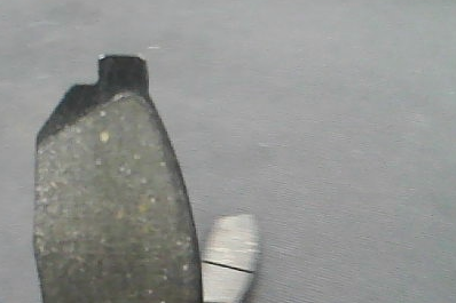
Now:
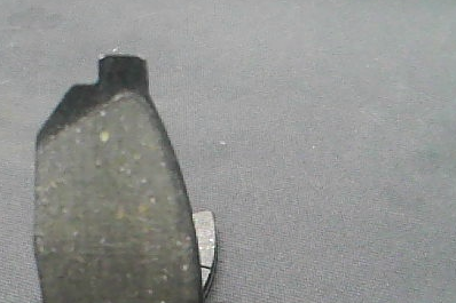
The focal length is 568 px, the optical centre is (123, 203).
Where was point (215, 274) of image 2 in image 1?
[254, 279]
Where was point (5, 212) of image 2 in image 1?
hidden
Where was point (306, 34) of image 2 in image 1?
[350, 36]
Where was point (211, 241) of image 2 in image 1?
[249, 245]
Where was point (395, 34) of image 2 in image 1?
[444, 38]
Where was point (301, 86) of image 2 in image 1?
[345, 89]
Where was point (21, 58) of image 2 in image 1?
[58, 54]
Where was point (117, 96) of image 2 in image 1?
moved
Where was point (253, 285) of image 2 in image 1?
[294, 291]
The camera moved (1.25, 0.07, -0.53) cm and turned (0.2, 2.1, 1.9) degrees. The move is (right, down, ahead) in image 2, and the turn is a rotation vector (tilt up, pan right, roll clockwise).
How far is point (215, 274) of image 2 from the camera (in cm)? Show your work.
In image 1: (254, 279)
Lens distortion: small
With the camera's turn undone = (254, 279) rotated by (-0.2, -2.1, -1.9) degrees = (235, 276)
Disparity in x = 235 − 215 = 20 px
Pixels from centre = 235 − 123 = 112 px
Depth = (focal length × move right − pixels from centre × move ahead) ÷ disparity = (568 × 1.25 − 112 × (-0.53)) ÷ 20 = (710 − (-59.36)) ÷ 20 = 769.36 ÷ 20 = 38.5 cm
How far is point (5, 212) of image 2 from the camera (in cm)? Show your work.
In image 1: hidden, so can't triangulate
Depth ≈ 45.8 cm
